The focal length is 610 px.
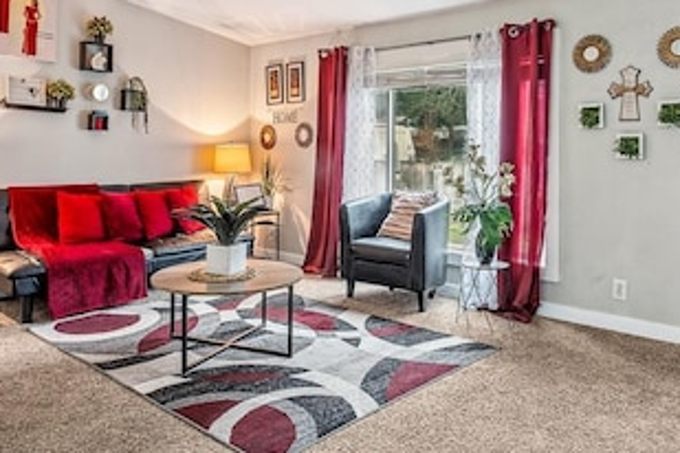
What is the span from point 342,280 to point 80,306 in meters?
2.04

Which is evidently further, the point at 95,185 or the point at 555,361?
the point at 95,185

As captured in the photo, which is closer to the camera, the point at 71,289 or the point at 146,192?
the point at 71,289

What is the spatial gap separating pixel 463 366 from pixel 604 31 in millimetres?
2241

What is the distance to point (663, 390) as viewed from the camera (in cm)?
297

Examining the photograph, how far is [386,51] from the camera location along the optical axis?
4.96 metres

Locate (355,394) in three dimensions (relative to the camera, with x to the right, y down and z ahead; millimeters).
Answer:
(74, 743, 2905)

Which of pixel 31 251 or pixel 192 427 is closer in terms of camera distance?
pixel 192 427

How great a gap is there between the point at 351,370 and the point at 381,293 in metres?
1.63

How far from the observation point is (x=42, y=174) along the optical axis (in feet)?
16.1

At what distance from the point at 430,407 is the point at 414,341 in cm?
86

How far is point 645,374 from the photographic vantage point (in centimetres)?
316

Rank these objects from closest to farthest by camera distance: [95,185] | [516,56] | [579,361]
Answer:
1. [579,361]
2. [516,56]
3. [95,185]

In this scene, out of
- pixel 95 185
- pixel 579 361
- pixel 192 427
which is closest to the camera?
pixel 192 427

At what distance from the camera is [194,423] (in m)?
2.63

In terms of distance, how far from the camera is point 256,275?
130 inches

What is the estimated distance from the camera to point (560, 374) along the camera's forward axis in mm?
3167

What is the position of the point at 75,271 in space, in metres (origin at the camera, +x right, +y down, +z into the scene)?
(-1.72, 0.27, 4.13)

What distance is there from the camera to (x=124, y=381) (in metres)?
3.08

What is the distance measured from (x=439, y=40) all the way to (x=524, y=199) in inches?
56.4

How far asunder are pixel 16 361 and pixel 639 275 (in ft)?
11.7

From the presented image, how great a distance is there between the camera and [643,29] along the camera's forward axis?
355 cm

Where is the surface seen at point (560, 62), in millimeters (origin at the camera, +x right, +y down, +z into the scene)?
(1471, -1103, 3948)
